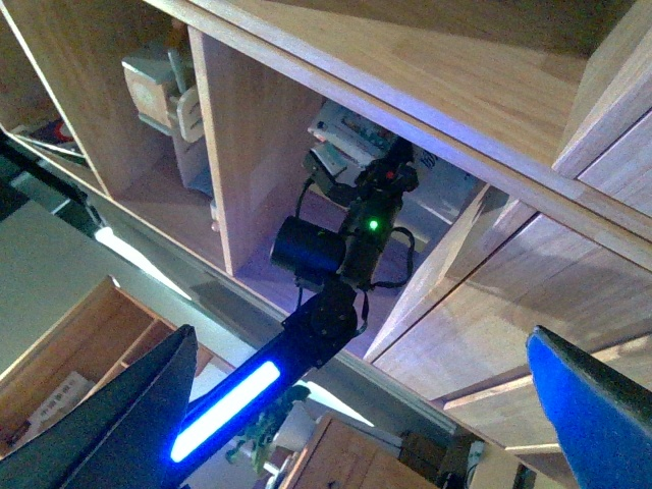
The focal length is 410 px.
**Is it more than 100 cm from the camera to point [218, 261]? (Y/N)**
N

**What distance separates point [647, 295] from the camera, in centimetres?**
33.0 cm

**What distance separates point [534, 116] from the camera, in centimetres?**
31.5 cm

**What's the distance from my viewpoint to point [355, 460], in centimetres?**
144.0 cm

